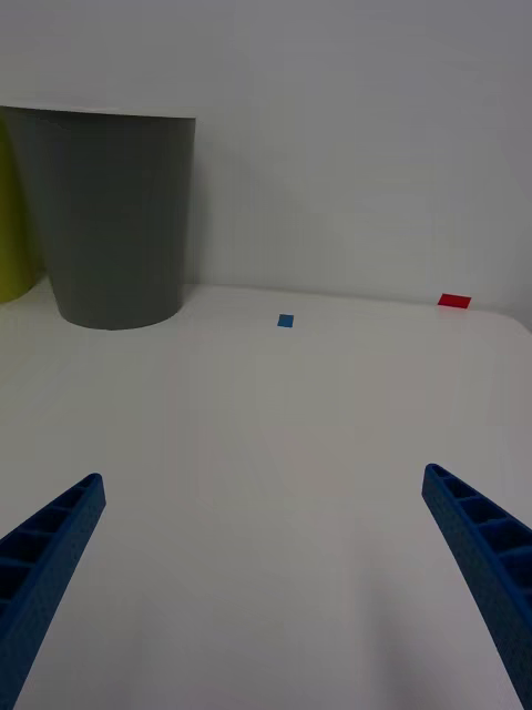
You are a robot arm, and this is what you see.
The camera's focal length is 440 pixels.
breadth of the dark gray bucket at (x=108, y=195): 0.165 m.
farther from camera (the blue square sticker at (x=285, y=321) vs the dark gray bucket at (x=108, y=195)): The blue square sticker.
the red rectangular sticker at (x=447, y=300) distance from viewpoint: 0.650 m.
